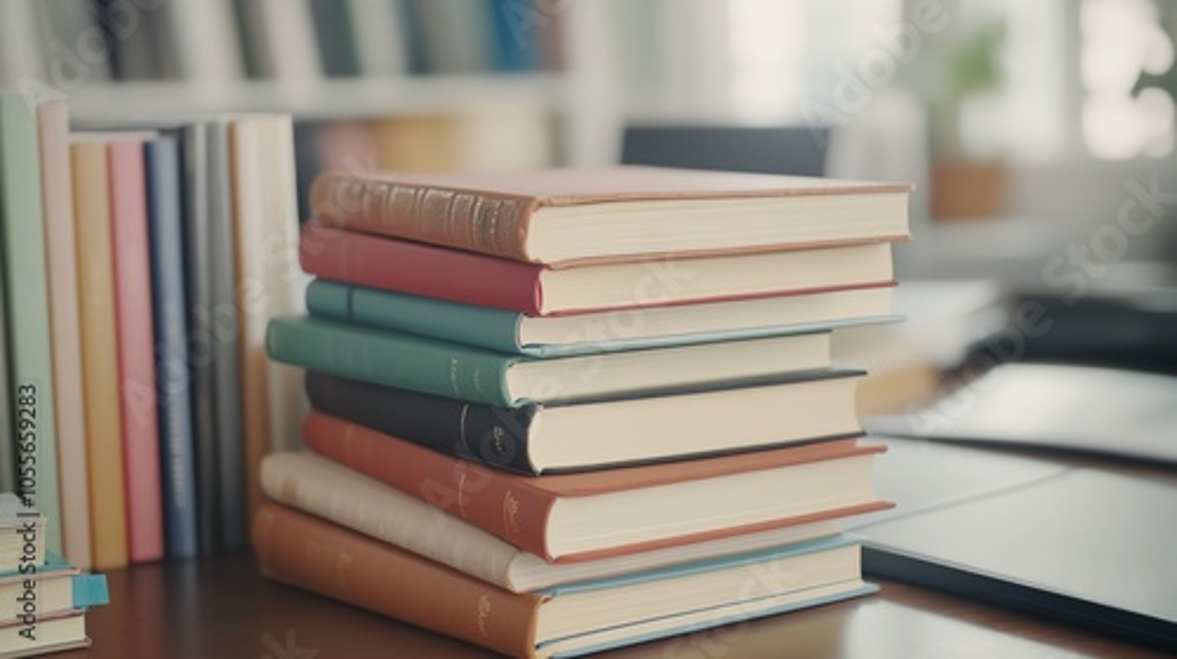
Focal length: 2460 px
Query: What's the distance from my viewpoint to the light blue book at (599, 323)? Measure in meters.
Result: It's 0.997 meters away.
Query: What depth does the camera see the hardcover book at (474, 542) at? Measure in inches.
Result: The depth is 39.8 inches.
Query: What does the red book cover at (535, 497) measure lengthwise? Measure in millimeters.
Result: Around 242 millimeters long.
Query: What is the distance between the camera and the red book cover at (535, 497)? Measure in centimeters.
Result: 97.4 centimeters or so.
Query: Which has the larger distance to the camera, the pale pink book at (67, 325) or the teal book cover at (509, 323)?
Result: Looks like the pale pink book.
